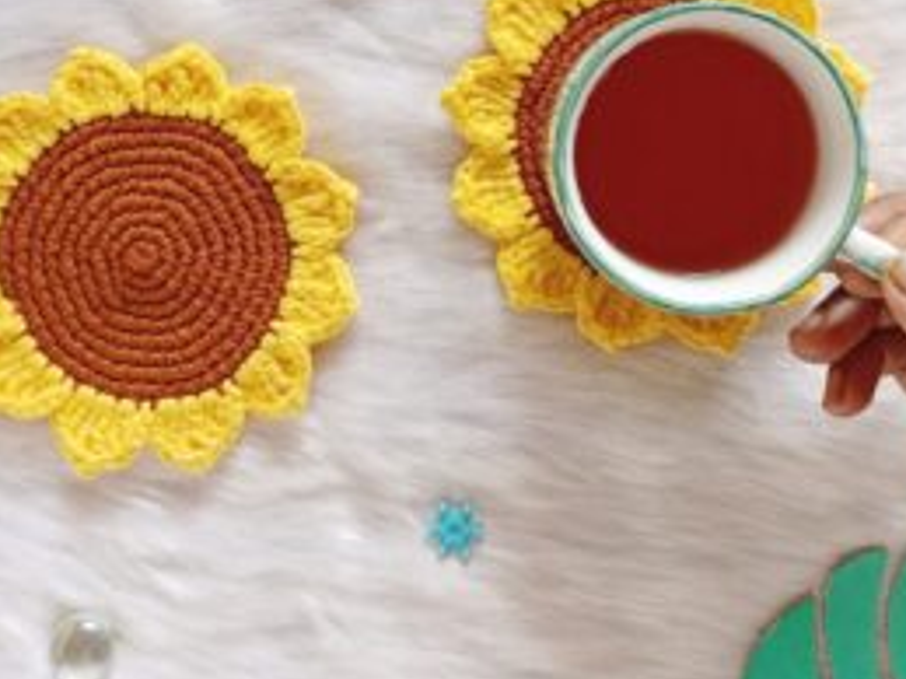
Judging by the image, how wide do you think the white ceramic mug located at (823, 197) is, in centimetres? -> 8.0
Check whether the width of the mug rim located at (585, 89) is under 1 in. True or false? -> False.
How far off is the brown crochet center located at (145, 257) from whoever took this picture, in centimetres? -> 82.3
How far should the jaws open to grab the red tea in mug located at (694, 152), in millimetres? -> 63
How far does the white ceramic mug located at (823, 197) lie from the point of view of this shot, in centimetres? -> 76.6
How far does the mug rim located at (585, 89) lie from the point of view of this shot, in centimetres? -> 76.9
